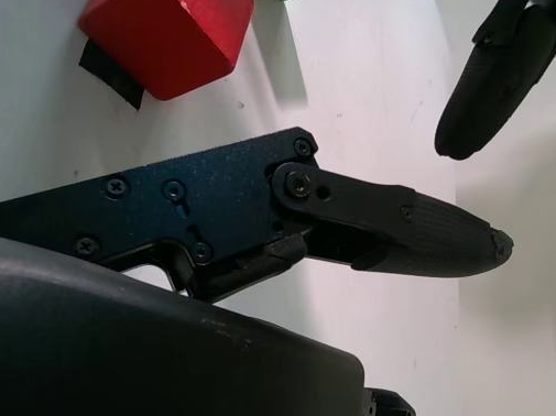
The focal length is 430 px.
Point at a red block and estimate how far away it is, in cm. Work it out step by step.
Position in the image: (170, 36)
Edges: (85, 47), (241, 47)
Size in pixels = 241 - 85 = 156 px
True size ≈ 6.1 cm
Depth = focal length * true size / size in pixels = 430 * 6.1 / 156 = 16.8 cm
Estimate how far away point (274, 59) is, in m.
0.275
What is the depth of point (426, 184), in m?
0.469
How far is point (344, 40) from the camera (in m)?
0.361
